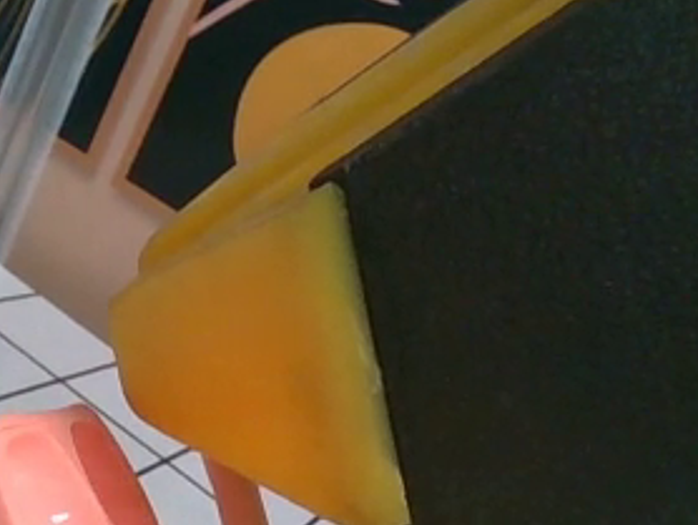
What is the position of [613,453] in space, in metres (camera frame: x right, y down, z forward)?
(0.022, 0.016, 0.087)

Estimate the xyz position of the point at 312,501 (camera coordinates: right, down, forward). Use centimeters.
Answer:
(-0.3, 2.3, 9.4)

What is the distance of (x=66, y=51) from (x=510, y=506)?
0.807 m

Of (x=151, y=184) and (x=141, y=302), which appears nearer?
(x=141, y=302)

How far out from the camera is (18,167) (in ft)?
2.798

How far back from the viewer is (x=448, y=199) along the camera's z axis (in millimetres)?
82

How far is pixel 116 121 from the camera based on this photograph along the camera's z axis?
839 mm

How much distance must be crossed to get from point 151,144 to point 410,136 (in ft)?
2.538

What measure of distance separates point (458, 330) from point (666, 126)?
2.2 centimetres

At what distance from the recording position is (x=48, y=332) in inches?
29.66

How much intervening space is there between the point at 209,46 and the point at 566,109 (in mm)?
756

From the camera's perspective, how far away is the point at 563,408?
86mm

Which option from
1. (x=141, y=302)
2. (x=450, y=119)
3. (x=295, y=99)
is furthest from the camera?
(x=295, y=99)

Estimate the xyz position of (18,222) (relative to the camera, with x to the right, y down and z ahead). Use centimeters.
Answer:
(-29.5, -3.8, 87.1)

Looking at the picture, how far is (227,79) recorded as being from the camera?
806 mm

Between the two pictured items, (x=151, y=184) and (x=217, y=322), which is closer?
(x=217, y=322)

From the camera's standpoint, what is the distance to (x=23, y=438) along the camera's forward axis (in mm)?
80

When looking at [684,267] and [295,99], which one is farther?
[295,99]

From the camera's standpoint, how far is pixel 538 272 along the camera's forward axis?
0.083 meters

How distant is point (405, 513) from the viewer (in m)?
0.089

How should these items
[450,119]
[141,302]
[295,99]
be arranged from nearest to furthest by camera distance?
1. [450,119]
2. [141,302]
3. [295,99]

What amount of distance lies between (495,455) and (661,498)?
1.4 cm
